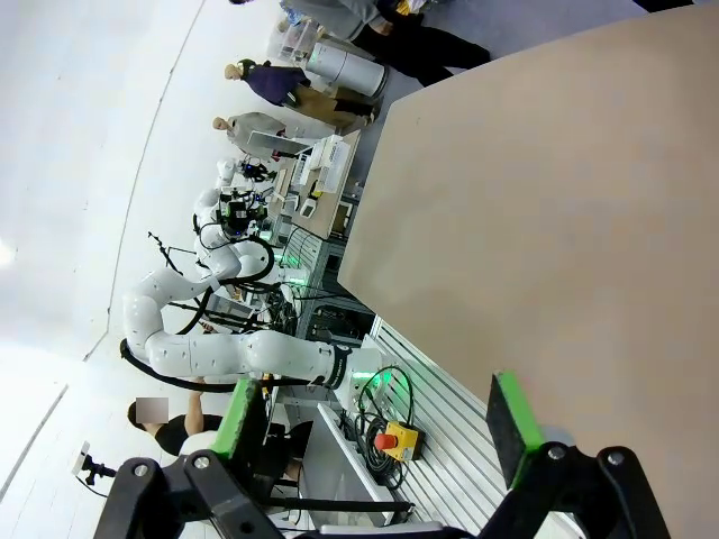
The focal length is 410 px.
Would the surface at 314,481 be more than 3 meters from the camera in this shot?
no

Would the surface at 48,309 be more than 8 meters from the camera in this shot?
no

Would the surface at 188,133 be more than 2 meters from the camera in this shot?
yes

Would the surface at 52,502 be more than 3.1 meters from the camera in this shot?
no

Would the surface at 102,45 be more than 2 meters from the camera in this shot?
yes

